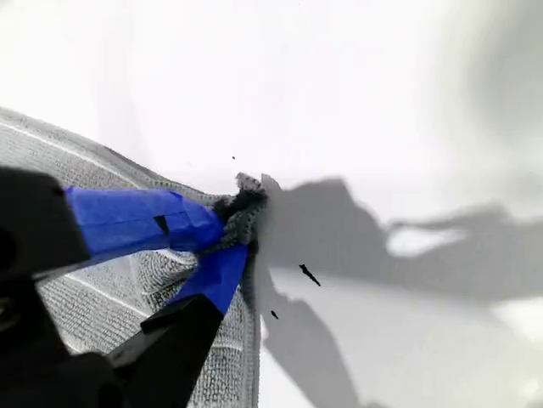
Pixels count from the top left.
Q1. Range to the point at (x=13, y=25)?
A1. The depth is 5.4 inches.

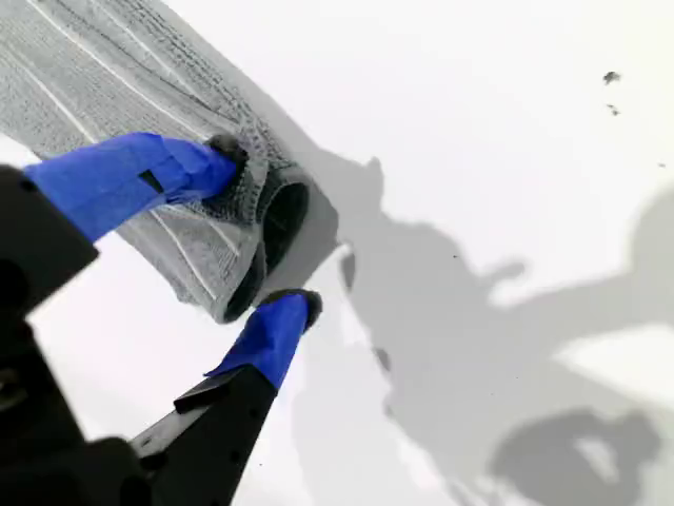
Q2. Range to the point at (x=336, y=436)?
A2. The depth is 8.5 inches.

